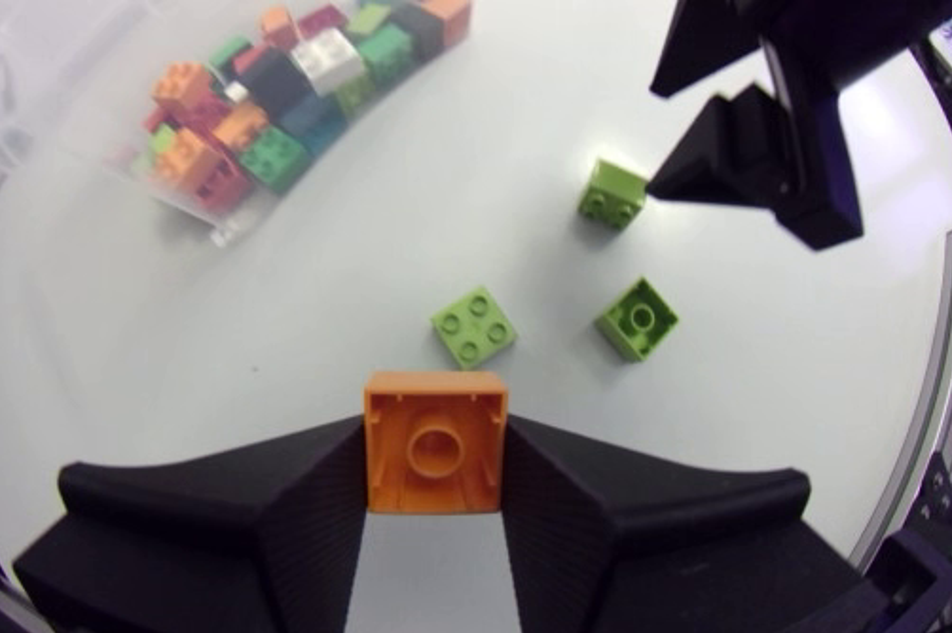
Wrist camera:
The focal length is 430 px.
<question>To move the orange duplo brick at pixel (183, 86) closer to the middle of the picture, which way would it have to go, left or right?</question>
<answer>right</answer>
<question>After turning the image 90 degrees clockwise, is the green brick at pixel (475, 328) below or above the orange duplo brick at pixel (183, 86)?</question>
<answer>below</answer>
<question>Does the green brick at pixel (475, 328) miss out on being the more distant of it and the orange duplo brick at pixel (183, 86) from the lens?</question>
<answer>no</answer>
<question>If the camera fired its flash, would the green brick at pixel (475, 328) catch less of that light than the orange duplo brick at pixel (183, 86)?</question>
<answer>yes</answer>
